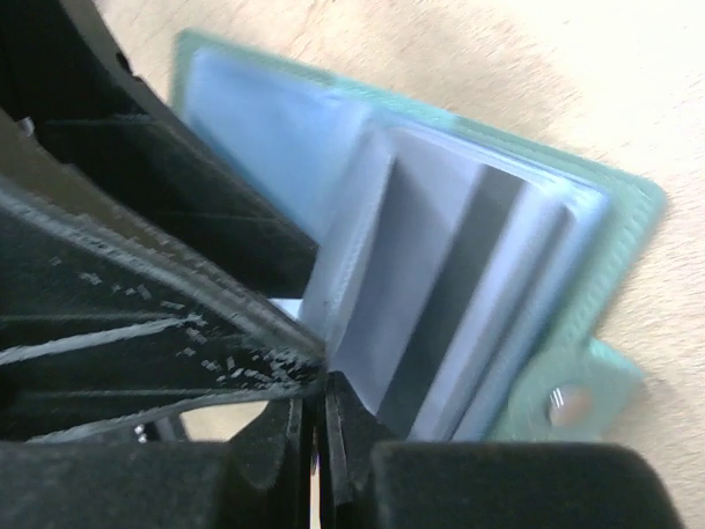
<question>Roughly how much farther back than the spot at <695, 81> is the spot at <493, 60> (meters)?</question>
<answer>0.030 meters</answer>
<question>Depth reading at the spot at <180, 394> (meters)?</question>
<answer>0.109 meters</answer>
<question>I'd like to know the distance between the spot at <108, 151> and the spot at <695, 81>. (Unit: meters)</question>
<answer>0.146 meters</answer>
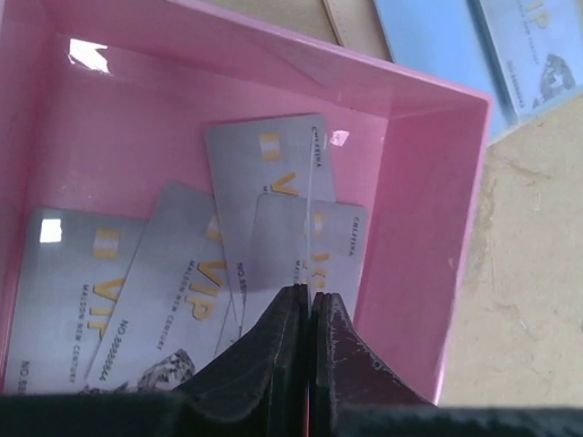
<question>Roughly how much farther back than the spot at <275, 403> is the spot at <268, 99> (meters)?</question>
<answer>0.137 meters</answer>
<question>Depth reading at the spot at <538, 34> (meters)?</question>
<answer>0.243 meters</answer>
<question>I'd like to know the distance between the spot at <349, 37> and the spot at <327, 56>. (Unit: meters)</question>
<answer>0.075 meters</answer>
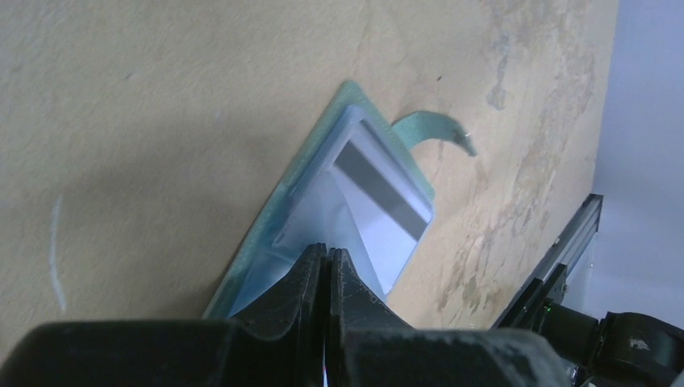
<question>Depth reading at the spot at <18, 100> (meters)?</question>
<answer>0.089 meters</answer>
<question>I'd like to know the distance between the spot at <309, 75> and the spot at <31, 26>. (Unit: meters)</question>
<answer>0.088 meters</answer>
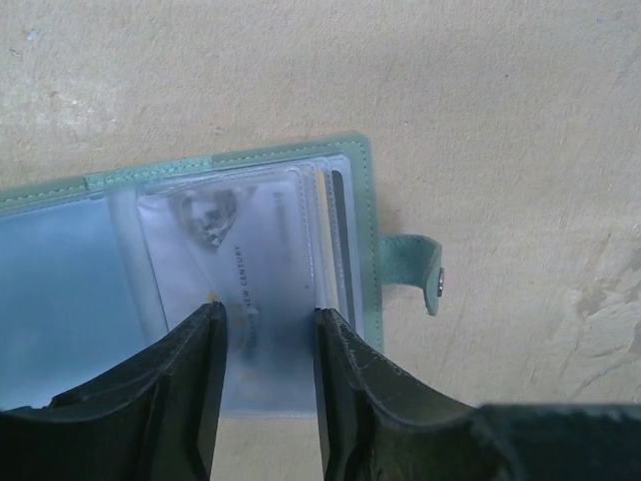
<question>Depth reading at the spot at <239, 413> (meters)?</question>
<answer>0.161 meters</answer>
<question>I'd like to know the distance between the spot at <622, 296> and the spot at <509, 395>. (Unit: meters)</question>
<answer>0.073 meters</answer>
